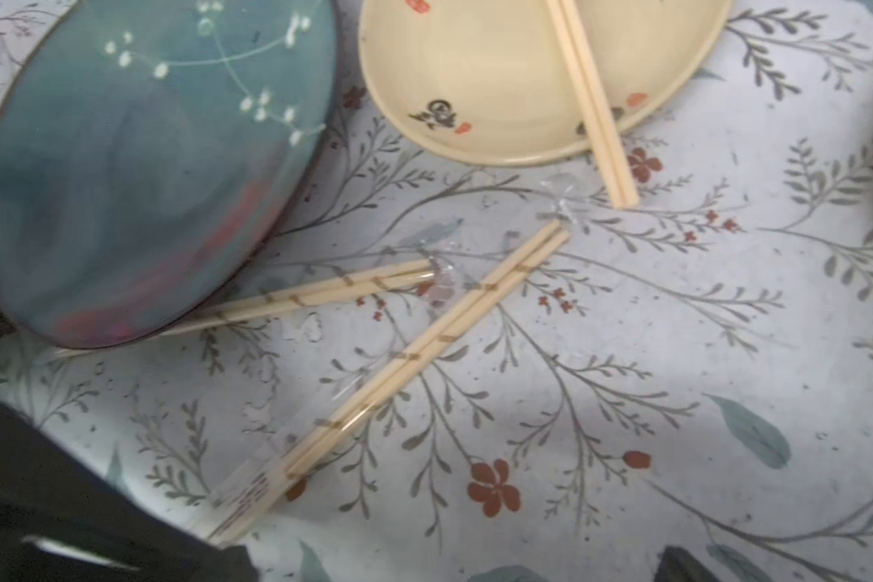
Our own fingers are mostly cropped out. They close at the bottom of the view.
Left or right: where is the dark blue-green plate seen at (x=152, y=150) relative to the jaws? left
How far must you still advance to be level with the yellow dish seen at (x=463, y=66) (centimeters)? 16.5 centimeters
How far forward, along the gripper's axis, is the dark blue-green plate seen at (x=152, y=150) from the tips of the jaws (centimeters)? 18.5 centimeters
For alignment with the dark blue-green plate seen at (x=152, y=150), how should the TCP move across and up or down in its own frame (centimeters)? left by 16.1 centimeters / up by 5.5 centimeters
